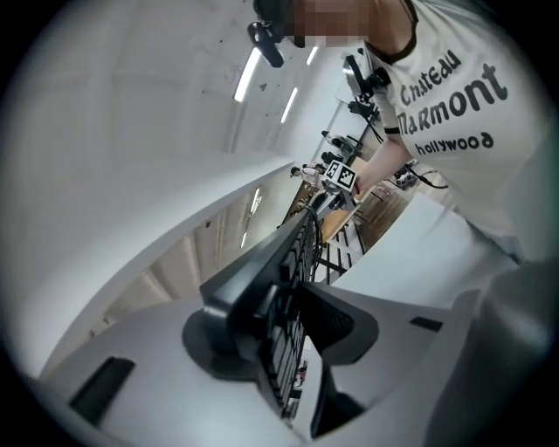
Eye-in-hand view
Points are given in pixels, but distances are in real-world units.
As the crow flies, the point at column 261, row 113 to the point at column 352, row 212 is 3.32 m.
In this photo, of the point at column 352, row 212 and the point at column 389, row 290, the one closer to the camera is the point at column 389, row 290.
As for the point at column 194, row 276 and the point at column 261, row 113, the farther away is the point at column 194, row 276.
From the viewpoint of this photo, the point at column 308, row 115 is 3.35 m away.
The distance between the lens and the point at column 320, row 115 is 3.24 m.
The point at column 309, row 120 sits 3.42 m from the camera.
